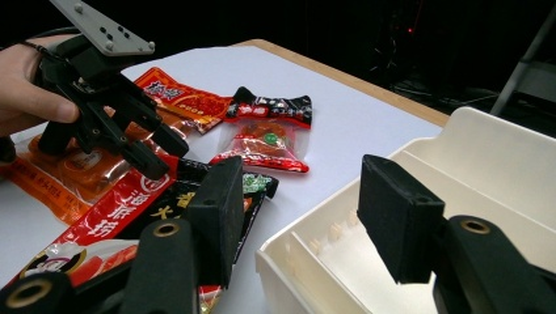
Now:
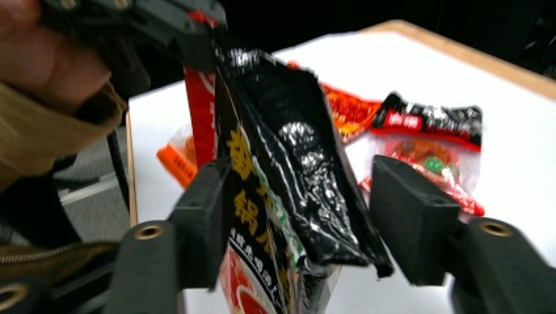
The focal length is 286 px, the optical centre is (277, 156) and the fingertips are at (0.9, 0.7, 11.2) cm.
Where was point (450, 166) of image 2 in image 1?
[283, 139]
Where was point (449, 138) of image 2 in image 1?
[287, 120]
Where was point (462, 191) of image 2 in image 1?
[291, 156]
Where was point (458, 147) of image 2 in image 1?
[294, 126]
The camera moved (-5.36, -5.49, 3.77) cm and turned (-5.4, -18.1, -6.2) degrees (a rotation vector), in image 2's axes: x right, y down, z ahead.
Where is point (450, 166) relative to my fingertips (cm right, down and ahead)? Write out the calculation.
In image 1: (283, 139)
Lens distortion: small
Without the rotation = (283, 139) rotated by (5.4, 18.1, 6.2) degrees = (381, 116)
Disparity in x = 381 − 450 = -69 px
Pixels from centre = 381 − 277 = 104 px
Depth = (focal length × move right − pixels from centre × move ahead) / disparity = (286 × (-5.36) − 104 × 3.77) / (-69) = (-1532.96 − 392.08) / (-69) = -1925.04 / (-69) = 27.9 cm
Right of the camera = (x − centre x) × depth / focal length = (450 − 277) × 27.9 / 286 = 16.9 cm
Down from the camera = (y − centre y) × depth / focal length = (166 − 156) × 27.9 / 286 = 1.0 cm
Offset = (right, down, depth) − fingertips = (16.9, 1.0, 27.9) − (0.9, 0.7, 11.2) = (16.0, 0.3, 16.7) cm
Would the fingertips close on that exact spot? no
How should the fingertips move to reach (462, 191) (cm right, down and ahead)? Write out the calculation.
In image 1: (291, 156)
Lens distortion: small
Without the rotation = (291, 156) rotated by (5.4, 18.1, 6.2) degrees = (388, 135)
Disparity in x = 388 − 462 = -74 px
Pixels from centre = 388 − 277 = 111 px
Depth = (focal length × move right − pixels from centre × move ahead) / disparity = (286 × (-5.36) − 111 × 3.77) / (-74) = (-1532.96 − 418.47) / (-74) = -1951.43 / (-74) = 26.4 cm
Right of the camera = (x − centre x) × depth / focal length = (462 − 277) × 26.4 / 286 = 17.1 cm
Down from the camera = (y − centre y) × depth / focal length = (191 − 156) × 26.4 / 286 = 3.2 cm
Offset = (right, down, depth) − fingertips = (17.1, 3.2, 26.4) − (0.9, 0.7, 11.2) = (16.2, 2.5, 15.2) cm
Would the fingertips close on that exact spot? no
